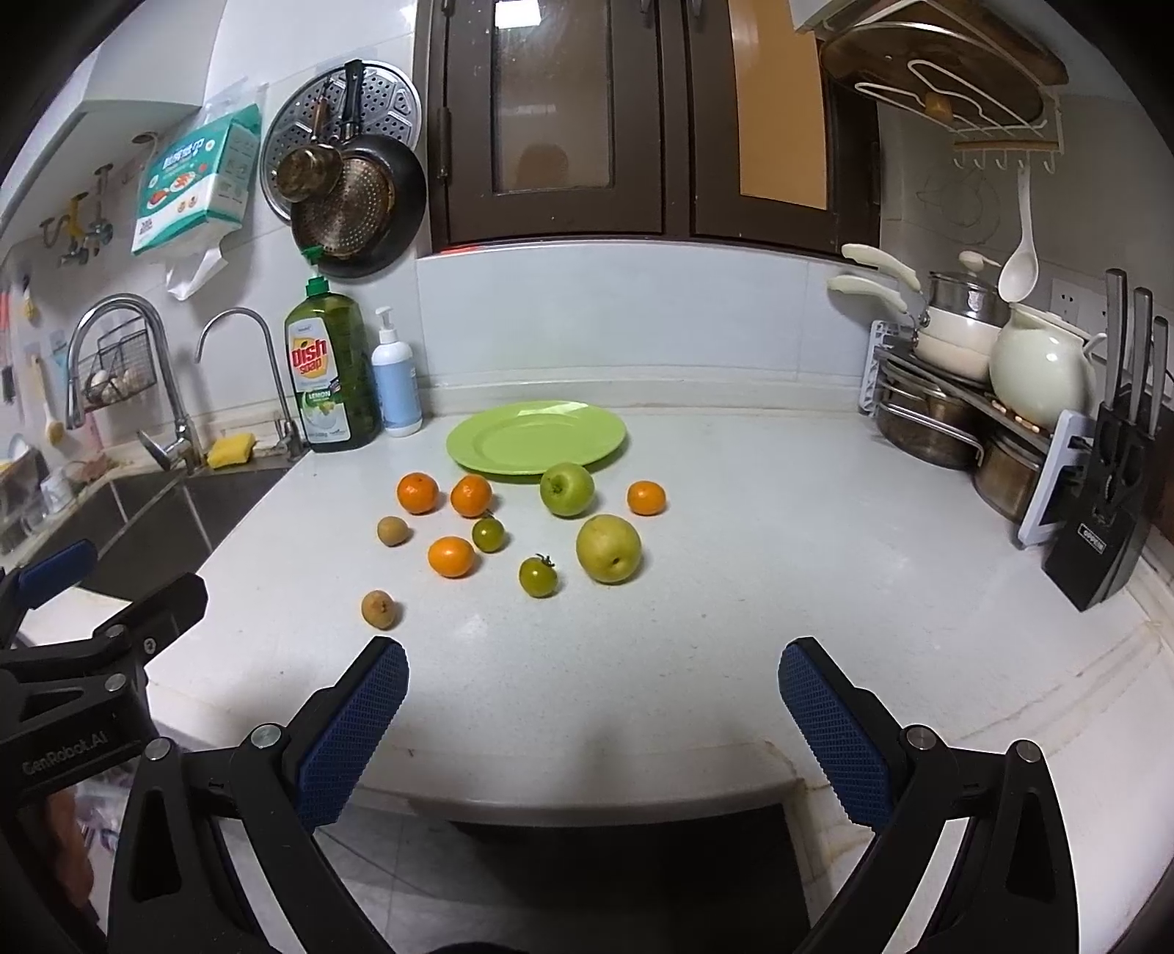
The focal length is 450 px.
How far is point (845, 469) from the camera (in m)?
0.502
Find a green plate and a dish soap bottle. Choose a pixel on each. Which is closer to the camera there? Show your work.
Green plate: pixel (519, 439), depth ≈ 56.9 cm
Dish soap bottle: pixel (323, 329), depth ≈ 48.3 cm
Comparison: 48.3 < 56.9
Closer: dish soap bottle
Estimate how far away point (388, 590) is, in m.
0.336
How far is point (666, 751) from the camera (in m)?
0.222
